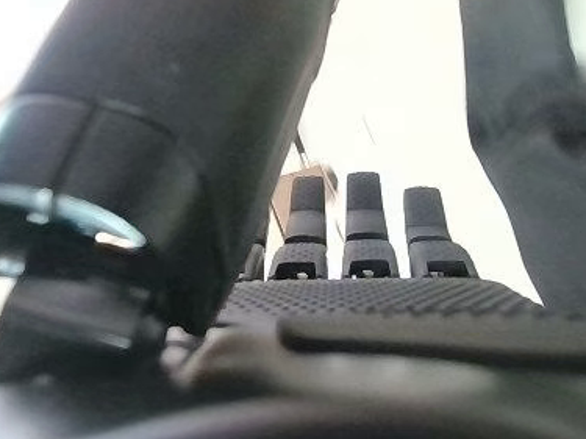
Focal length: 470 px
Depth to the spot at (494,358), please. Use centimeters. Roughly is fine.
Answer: About 5 cm
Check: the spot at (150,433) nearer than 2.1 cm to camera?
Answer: No
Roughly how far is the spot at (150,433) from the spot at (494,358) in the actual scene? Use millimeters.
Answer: About 36 mm
